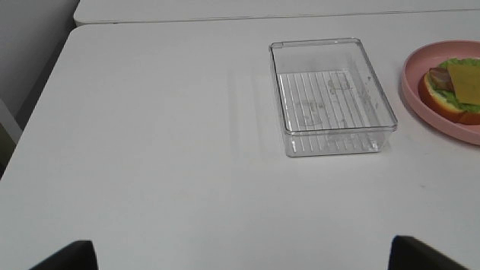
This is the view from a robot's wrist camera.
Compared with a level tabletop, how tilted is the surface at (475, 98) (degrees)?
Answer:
approx. 7°
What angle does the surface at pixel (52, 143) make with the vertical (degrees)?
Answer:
approx. 90°
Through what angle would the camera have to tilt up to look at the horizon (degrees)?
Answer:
approx. 45°
